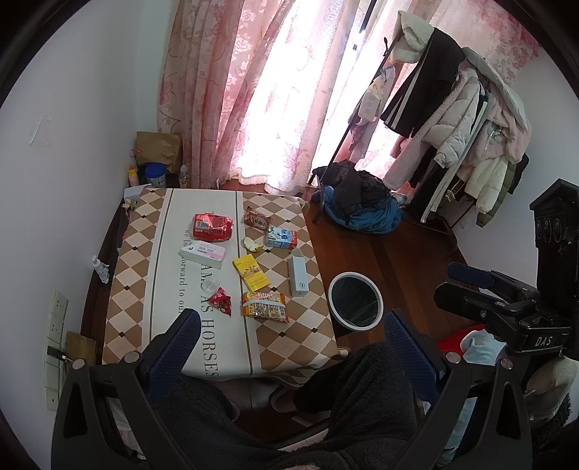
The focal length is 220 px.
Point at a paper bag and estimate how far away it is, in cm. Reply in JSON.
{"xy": [159, 148], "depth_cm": 106.1}
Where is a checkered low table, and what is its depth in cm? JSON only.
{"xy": [163, 253], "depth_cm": 52.6}
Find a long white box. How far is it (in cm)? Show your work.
Position in the image: (298, 276)
Edges: (296, 255), (300, 296)
Apparent size = √((300 - 296)² + (296 - 255)²) = 41 px
Physical size ≈ 11.3 cm
Depth = focal length × physical size / apparent size = 220 × 11.3 / 41 = 60.6 cm
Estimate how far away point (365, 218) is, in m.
1.354
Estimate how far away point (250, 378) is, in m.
0.762
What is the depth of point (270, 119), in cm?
112.6
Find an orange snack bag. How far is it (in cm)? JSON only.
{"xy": [265, 307], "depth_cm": 49.3}
